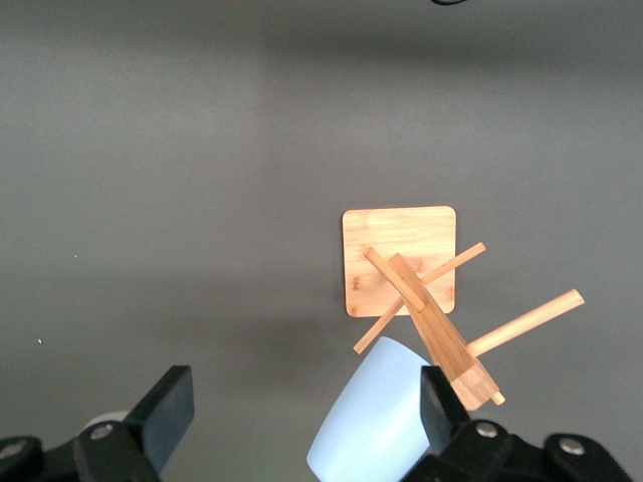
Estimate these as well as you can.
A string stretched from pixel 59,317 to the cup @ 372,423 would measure 0.56 m.
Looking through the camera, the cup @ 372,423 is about 0.27 m away.
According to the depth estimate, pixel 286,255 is 0.58 m from the camera.
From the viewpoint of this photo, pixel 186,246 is 0.58 m away.
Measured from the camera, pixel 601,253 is 0.57 m away.
